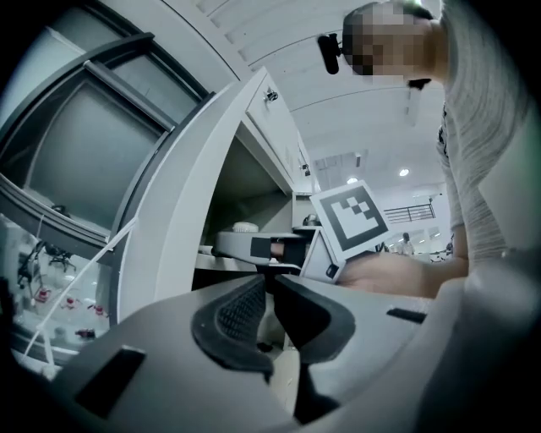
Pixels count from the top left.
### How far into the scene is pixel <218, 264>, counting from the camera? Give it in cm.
Pixel <218, 264> is at a depth of 18.1 centimeters.

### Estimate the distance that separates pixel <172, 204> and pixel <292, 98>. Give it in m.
The vector from pixel <172, 204> to pixel <292, 98> has a length of 1.834 meters.

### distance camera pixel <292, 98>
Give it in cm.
The estimated depth of pixel <292, 98> from the camera is 121.2 centimeters.

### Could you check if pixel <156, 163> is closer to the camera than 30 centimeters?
Nope.

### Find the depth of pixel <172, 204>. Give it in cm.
Seen from the camera, pixel <172, 204> lies at a depth of 9.8 centimeters.

